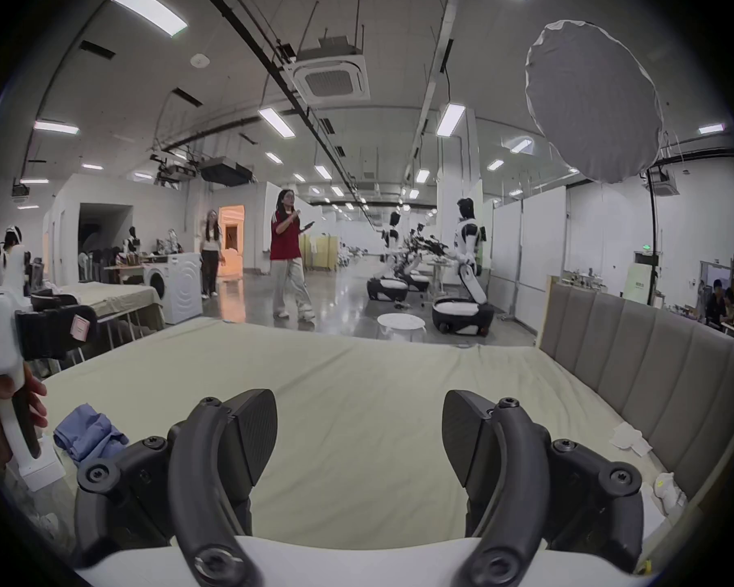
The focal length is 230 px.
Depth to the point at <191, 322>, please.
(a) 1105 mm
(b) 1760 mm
a
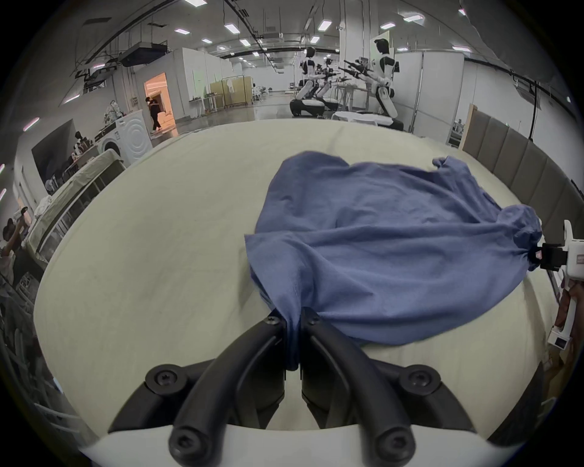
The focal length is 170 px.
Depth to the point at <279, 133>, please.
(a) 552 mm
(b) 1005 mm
a
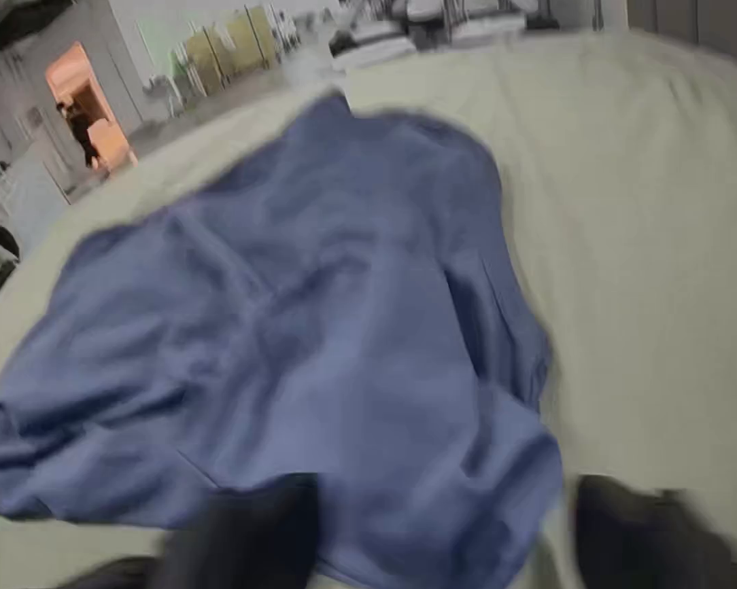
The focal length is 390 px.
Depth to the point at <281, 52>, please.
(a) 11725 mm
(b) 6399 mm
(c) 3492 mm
b
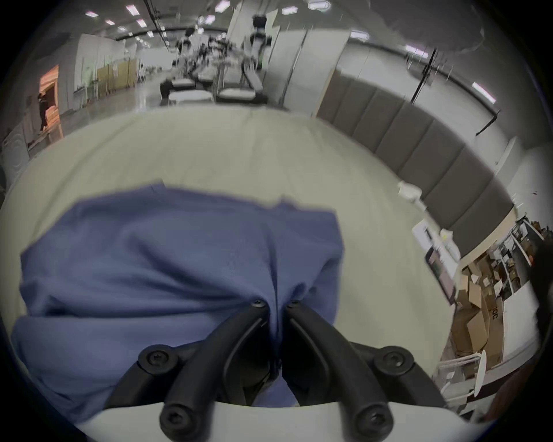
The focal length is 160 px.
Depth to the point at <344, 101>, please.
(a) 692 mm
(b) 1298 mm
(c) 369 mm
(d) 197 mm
a
